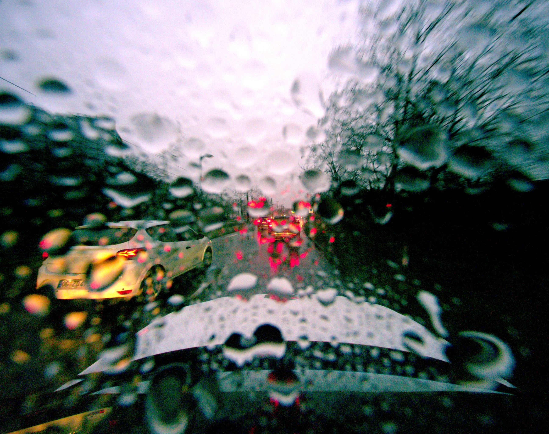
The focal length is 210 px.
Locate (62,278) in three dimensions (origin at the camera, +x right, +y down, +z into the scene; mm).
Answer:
(-2855, 816, 2717)

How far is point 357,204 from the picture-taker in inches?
897

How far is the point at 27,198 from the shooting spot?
28846mm

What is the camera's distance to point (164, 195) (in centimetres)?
1116

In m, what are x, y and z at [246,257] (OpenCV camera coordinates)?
(-1.23, 1.58, 7.95)

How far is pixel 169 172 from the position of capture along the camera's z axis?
11.5 metres

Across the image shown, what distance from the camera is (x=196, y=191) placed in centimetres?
4086

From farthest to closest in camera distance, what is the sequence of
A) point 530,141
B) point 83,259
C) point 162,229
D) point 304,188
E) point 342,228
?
1. point 304,188
2. point 342,228
3. point 530,141
4. point 162,229
5. point 83,259

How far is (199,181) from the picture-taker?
4108cm

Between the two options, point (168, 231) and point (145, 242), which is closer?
point (145, 242)

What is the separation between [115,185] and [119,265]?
125 feet

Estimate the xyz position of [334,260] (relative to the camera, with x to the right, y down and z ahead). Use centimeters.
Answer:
(181, 143, 662)

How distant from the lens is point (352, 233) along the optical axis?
42.2ft

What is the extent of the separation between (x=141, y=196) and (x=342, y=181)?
37.7 metres

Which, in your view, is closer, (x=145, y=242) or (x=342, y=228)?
(x=145, y=242)

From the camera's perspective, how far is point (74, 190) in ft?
82.4

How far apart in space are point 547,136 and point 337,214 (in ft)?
75.4

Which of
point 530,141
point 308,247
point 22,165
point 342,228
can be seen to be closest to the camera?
point 530,141

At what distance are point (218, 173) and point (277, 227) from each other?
1277 cm

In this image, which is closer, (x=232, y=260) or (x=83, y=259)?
(x=83, y=259)

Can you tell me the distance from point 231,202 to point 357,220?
49032 millimetres

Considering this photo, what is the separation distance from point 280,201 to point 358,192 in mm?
15531

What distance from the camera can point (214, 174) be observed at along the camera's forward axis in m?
21.3
